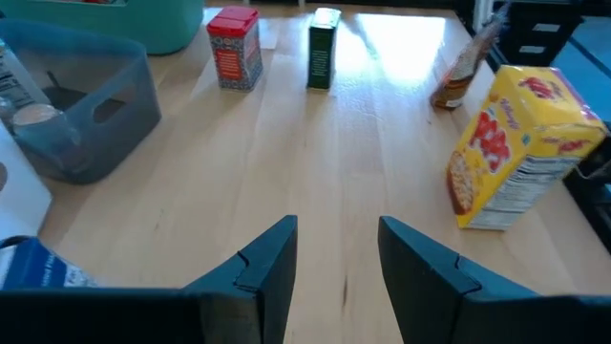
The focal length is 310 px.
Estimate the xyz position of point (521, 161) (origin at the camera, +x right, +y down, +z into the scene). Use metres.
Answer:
(0.141, -0.009, 0.203)

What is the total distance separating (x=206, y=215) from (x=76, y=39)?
0.809 ft

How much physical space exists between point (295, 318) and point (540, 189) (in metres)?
0.201

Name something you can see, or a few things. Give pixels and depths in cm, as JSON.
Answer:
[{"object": "yellow box", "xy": [520, 143], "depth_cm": 20.3}]

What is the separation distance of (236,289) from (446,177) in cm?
30.2

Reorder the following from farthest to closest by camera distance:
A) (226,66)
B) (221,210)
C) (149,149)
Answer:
(226,66), (149,149), (221,210)

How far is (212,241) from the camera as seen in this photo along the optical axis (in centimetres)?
26.2

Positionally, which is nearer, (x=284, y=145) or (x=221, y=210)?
(x=221, y=210)

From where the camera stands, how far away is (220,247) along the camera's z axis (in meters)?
0.259

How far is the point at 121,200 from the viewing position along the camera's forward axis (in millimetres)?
287

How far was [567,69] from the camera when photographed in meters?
2.064

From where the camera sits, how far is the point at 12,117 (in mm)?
277

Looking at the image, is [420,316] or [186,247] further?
[186,247]

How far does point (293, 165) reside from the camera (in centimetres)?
32.1

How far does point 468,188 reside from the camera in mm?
266

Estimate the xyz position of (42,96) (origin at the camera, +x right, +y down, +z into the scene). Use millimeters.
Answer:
(-303, -89, 348)

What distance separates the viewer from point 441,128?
0.367m

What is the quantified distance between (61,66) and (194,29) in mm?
189
